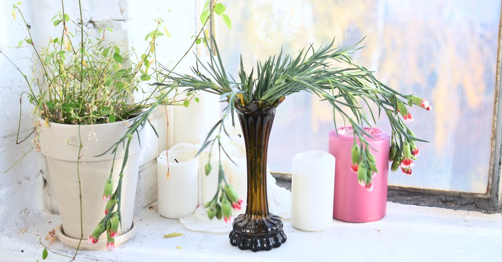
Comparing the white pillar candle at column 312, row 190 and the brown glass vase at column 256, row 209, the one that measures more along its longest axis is the brown glass vase.
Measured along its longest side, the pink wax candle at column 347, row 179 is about 0.14 m.
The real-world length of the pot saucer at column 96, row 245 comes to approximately 0.11 m.
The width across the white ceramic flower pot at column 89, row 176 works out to 0.17 m.
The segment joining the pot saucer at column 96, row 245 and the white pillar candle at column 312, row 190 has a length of 0.33 m.
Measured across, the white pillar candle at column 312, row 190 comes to 0.06 m.
